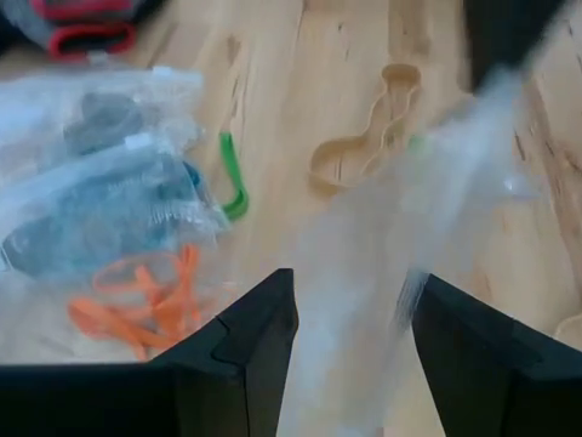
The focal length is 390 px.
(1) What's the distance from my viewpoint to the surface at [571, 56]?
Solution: Approximately 14.2in.
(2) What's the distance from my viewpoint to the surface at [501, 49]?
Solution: Approximately 4.3in.
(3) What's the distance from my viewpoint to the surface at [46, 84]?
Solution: Approximately 11.4in.
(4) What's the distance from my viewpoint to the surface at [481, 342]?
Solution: Approximately 2.6in.
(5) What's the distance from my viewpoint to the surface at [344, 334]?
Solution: Approximately 9.0in.
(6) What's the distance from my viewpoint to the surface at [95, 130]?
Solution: Approximately 10.9in.
